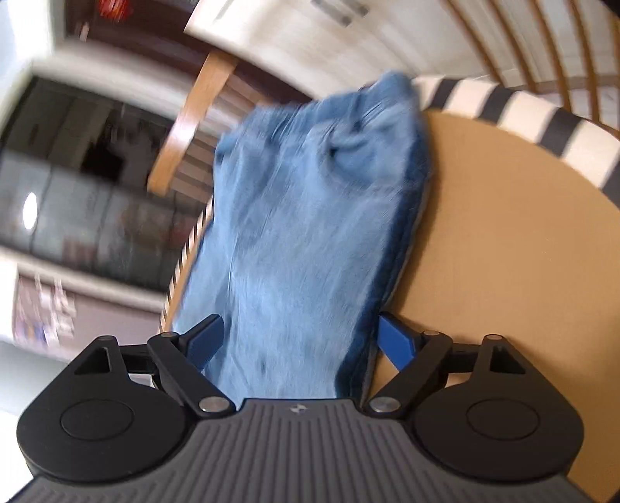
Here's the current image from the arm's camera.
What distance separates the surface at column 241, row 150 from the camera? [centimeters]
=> 33.3 centimeters
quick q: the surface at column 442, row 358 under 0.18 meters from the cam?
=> Yes
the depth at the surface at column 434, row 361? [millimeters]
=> 79 millimeters
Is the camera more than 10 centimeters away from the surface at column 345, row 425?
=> No
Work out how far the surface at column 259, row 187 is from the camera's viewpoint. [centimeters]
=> 30.2 centimeters
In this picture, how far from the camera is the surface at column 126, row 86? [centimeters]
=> 143.2 centimeters
